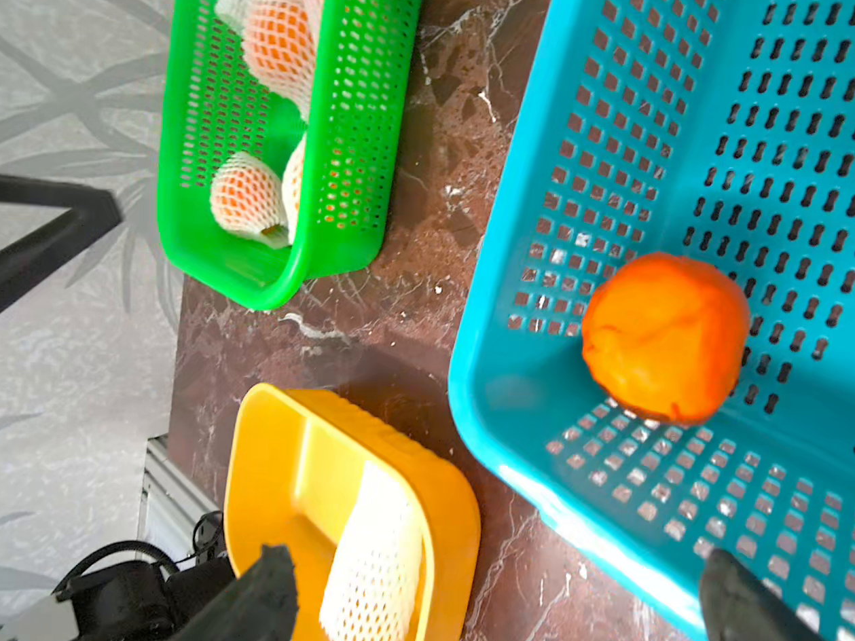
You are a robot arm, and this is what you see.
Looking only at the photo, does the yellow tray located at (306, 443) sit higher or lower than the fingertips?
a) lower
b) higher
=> b
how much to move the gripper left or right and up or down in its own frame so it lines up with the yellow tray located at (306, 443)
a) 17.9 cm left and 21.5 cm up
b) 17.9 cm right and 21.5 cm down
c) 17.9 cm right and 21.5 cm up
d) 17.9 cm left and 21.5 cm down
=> d
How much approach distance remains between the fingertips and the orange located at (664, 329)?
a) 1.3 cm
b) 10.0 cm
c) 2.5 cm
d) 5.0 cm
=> b
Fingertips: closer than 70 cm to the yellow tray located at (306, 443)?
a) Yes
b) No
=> a
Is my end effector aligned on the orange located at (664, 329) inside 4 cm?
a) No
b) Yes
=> a
